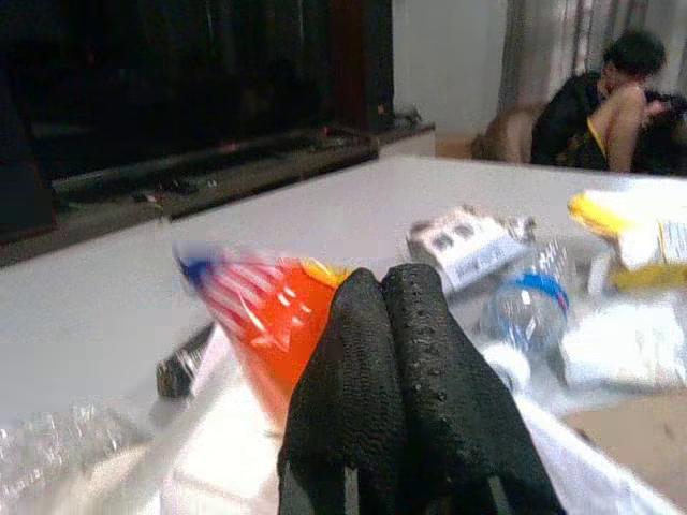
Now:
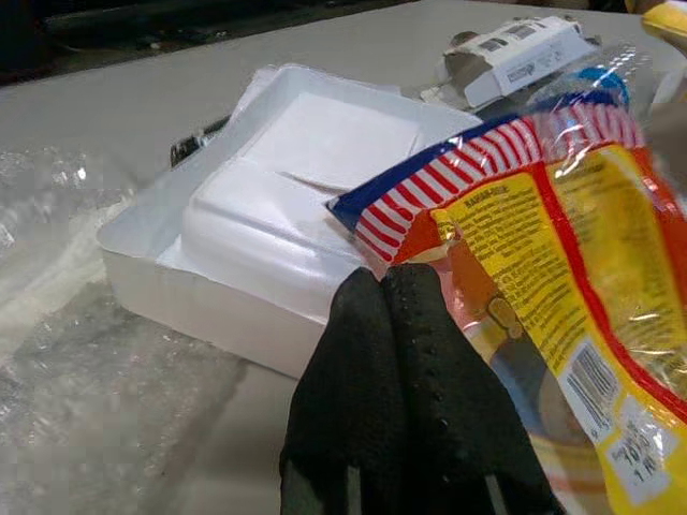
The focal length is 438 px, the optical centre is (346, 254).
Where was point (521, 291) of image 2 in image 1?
out of view
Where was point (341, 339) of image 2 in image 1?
on the gripper
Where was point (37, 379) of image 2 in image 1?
out of view
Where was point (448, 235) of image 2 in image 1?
out of view
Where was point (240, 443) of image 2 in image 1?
out of view
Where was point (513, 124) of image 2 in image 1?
hidden
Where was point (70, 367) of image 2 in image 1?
out of view
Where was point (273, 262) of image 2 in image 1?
out of view
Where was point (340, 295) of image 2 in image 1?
on the gripper
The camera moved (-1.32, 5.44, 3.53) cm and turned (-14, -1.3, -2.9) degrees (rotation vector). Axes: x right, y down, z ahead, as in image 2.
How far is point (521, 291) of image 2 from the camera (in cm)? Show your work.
Match in image 1: out of view, so can't triangulate
Depth by eye ≈ 11.2 cm
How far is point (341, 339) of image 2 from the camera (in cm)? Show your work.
Match in image 1: it moves with the camera, so can't triangulate
Depth by eye ≈ 6.8 cm
